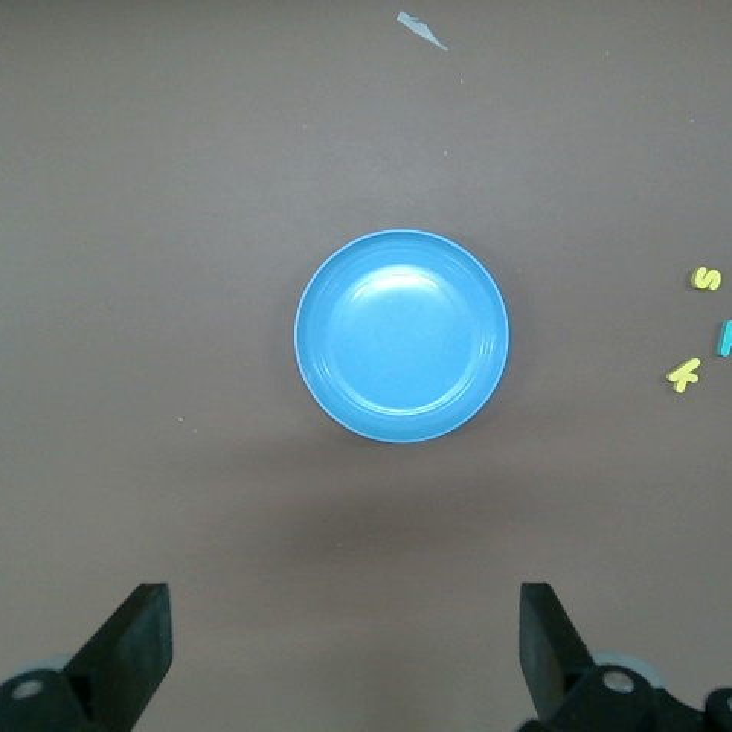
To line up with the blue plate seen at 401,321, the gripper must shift right.
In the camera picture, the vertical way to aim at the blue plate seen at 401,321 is up.
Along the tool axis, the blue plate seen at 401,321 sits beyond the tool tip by 40.7 cm.
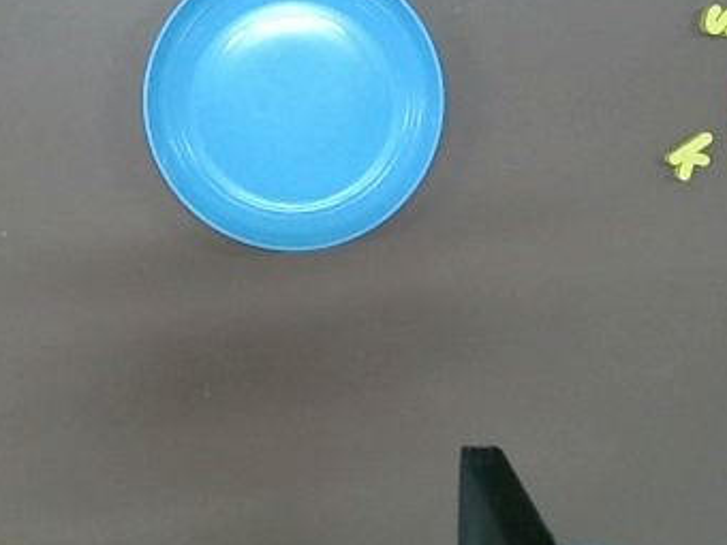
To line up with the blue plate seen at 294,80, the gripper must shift right.
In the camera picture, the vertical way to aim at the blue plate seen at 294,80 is up.
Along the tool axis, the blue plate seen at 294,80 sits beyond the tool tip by 40.7 cm.
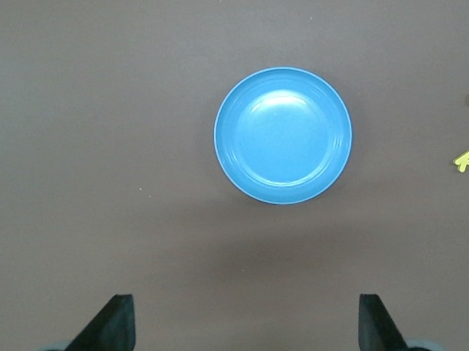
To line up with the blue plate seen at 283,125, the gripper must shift right.
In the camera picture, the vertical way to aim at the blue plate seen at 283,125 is up.
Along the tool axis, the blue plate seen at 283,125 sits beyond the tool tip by 40.7 cm.
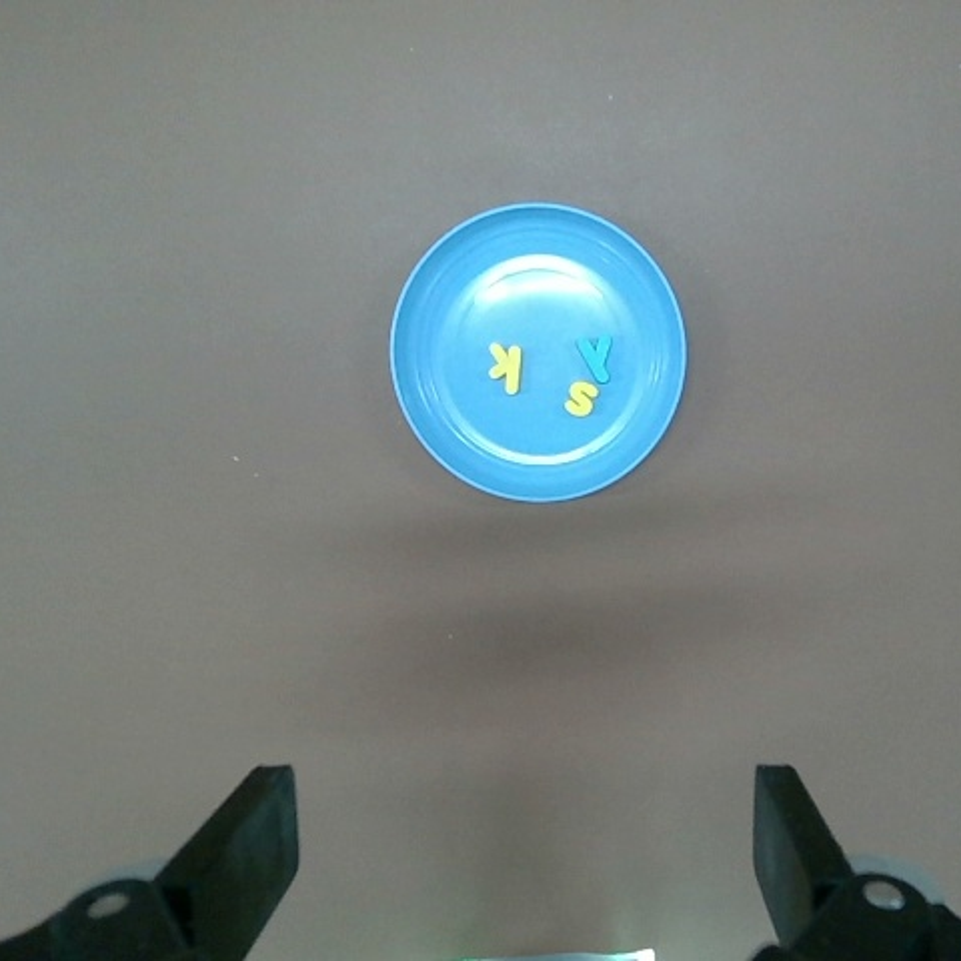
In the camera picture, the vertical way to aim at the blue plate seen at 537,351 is up.
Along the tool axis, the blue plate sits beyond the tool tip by 38.5 cm.
